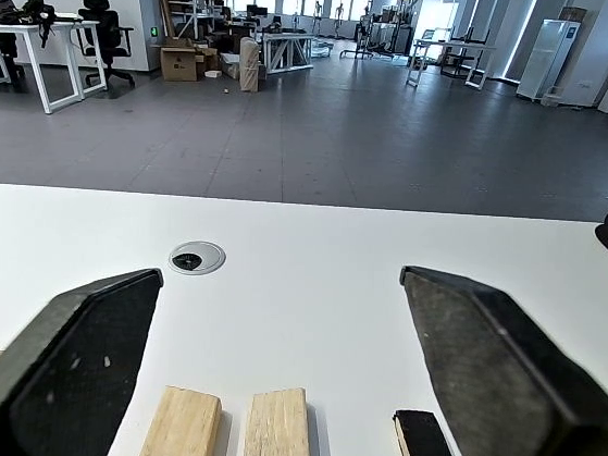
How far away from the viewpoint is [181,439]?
167 mm

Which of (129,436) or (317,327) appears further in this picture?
(317,327)

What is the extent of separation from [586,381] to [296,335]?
230mm

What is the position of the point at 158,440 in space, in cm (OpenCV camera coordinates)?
(-7.8, 11.4, 16.5)

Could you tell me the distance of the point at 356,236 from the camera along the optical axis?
405 mm

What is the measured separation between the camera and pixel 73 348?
57mm

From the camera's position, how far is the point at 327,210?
17.93 inches

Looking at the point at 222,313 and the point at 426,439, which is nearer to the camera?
the point at 426,439

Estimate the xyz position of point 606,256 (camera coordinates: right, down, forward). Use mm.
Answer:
(381, 37, 436)

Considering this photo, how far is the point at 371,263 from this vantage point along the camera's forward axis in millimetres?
363

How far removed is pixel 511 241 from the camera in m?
0.441

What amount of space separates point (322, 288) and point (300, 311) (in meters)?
0.039

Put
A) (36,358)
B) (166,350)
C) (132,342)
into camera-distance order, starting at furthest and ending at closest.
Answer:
(166,350), (132,342), (36,358)

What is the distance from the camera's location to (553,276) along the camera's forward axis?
384 millimetres

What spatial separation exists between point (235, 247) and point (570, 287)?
36.6cm

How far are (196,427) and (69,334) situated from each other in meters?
0.149

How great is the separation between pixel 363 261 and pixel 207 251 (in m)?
0.170

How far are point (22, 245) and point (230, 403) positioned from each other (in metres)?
0.283

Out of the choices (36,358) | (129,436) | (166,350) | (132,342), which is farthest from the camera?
(166,350)

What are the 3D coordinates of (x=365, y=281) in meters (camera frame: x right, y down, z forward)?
(0.063, 0.055, 0.336)

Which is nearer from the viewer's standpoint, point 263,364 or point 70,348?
point 70,348

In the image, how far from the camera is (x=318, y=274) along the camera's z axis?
0.336 m

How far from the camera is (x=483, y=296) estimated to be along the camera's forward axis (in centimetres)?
6.9
